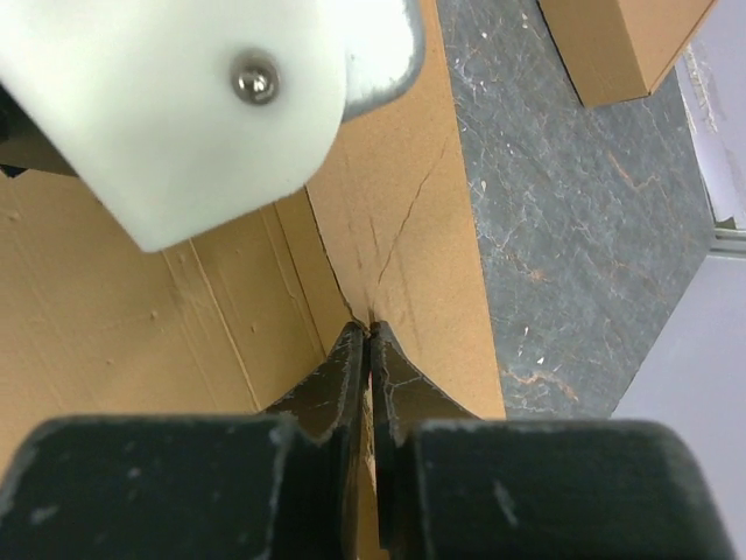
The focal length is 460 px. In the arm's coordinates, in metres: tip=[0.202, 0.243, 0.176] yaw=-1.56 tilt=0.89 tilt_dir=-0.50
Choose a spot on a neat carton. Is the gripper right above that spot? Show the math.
Neat carton: pixel (345, 239)
Spot straight below the gripper: (230, 274)
Error right in the image ≈ -0.012 m, ignoring height (the point only appears right of the landing spot because of the viewpoint)
Error up in the image ≈ 0.031 m
Image right, in the arm's axes = (cos(yaw), sin(yaw)) = (cos(-1.56), sin(-1.56)) = (0.011, -1.000)
Image up, in the arm's axes = (-sin(yaw), cos(yaw)) = (1.000, 0.011)
Move = error right × image right + error up × image up = -0.012 × (0.011, -1.000) + 0.031 × (1.000, 0.011) = (0.031, 0.012) m
Goal = tip + move = (0.202, 0.243) + (0.031, 0.012) = (0.233, 0.255) m
Length of the move = √(0.031² + 0.012²) = 0.033 m
Lined up (within 0.02 m)? 0.033 ≥ 0.02, so no
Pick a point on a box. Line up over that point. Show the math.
Box: pixel (620, 46)
Spot straight below the gripper: (230, 274)
Error right in the image ≈ 0.324 m
Error up in the image ≈ 0.184 m
Image right, in the arm's axes = (cos(yaw), sin(yaw)) = (cos(-1.56), sin(-1.56)) = (0.011, -1.000)
Image up, in the arm's axes = (-sin(yaw), cos(yaw)) = (1.000, 0.011)
Move = error right × image right + error up × image up = 0.324 × (0.011, -1.000) + 0.184 × (1.000, 0.011) = (0.188, -0.322) m
Goal = tip + move = (0.202, 0.243) + (0.188, -0.322) = (0.390, -0.079) m
Length of the move = √(0.188² + (-0.322)²) = 0.373 m
Lined up before the move (within 0.02 m)? 0.373 ≥ 0.02, so no
